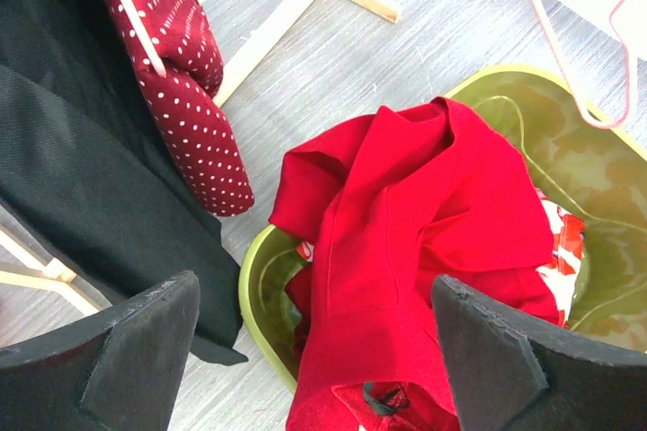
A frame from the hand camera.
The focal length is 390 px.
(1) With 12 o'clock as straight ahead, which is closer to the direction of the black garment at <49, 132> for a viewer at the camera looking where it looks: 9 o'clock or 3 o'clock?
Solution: 9 o'clock
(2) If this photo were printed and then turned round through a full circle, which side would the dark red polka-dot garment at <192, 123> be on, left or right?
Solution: left
